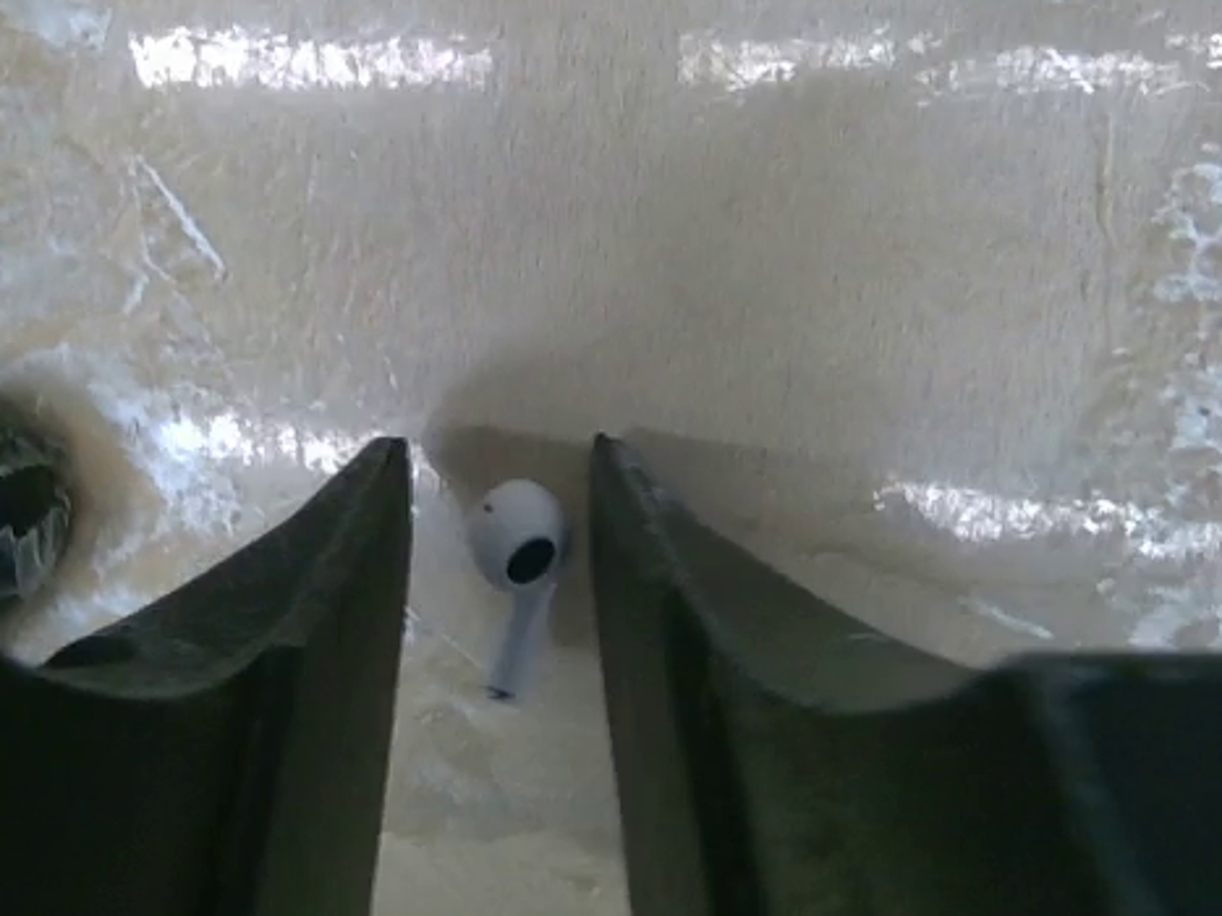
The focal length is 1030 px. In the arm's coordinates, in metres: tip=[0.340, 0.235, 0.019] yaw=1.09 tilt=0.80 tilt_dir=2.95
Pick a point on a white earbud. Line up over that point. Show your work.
White earbud: pixel (516, 529)
Where the gripper would land: (509, 450)
Gap right in the image: about 0.002 m
Gap up in the image: about -0.012 m
Image right, in the arm's axes = (cos(yaw), sin(yaw)) = (cos(1.09), sin(1.09)) = (0.462, 0.887)
Image up, in the arm's axes = (-sin(yaw), cos(yaw)) = (-0.887, 0.462)
Move = gap right * image right + gap up * image up = 0.002 * (0.462, 0.887) + (-0.012) * (-0.887, 0.462) = (0.012, -0.004) m
Goal = tip + move = (0.340, 0.235) + (0.012, -0.004) = (0.352, 0.231) m
Length of the move = sqrt(0.012^2 + (-0.004)^2) = 0.013 m
Lined up already (within 0.02 m)? 0.013 < 0.02, so yes
